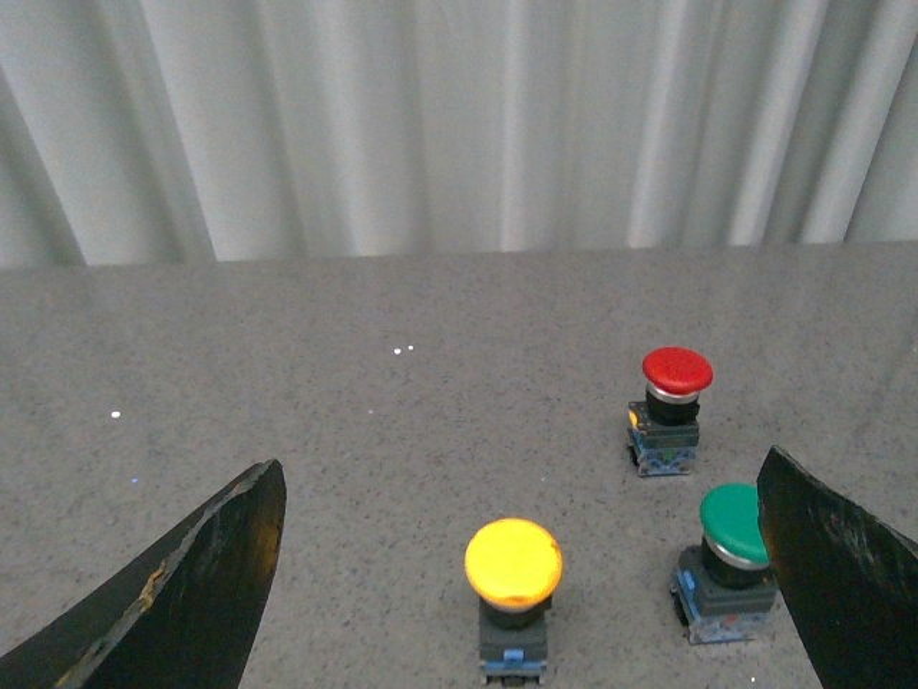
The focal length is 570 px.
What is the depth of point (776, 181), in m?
0.602
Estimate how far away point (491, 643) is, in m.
0.237
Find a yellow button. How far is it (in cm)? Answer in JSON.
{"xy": [514, 563], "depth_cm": 22.5}
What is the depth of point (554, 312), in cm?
52.5
